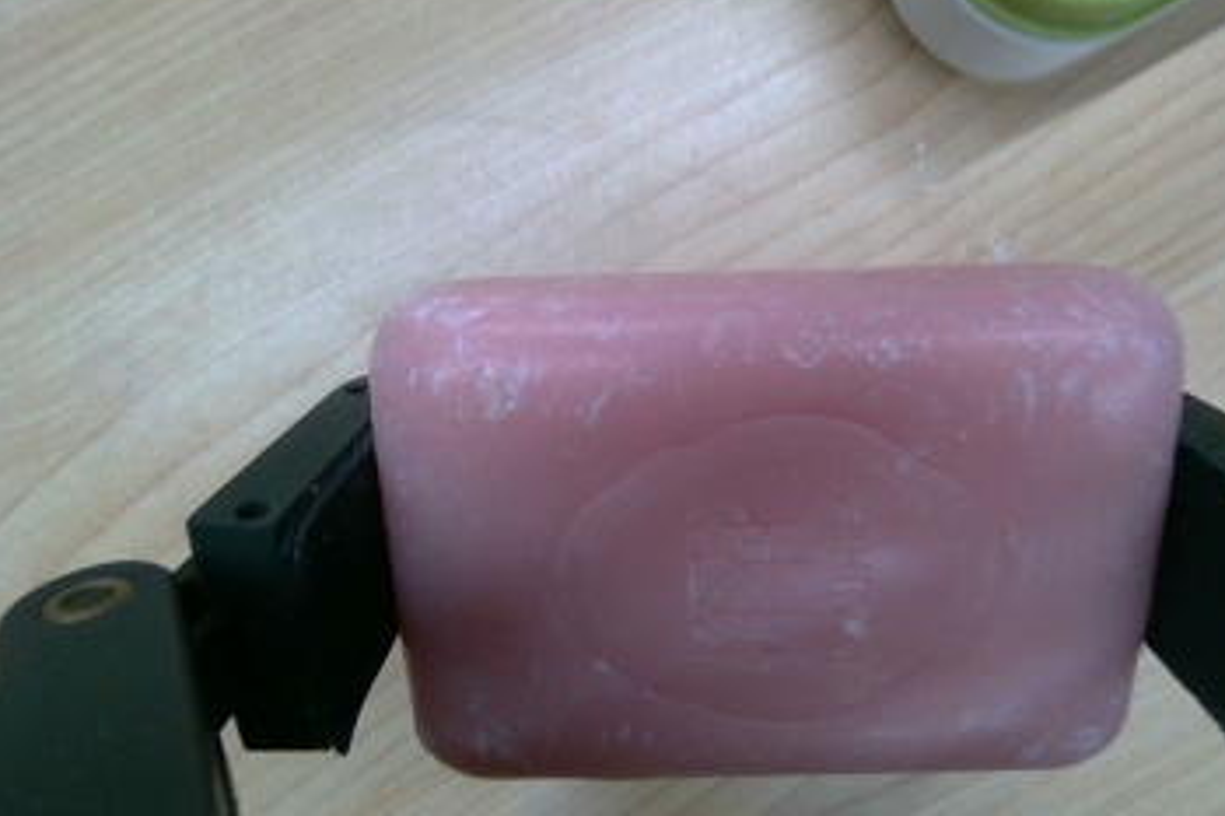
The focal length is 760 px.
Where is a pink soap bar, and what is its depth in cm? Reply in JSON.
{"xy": [778, 492], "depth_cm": 7.1}
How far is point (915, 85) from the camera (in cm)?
14.0
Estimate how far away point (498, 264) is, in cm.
14.0
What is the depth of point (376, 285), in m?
0.139
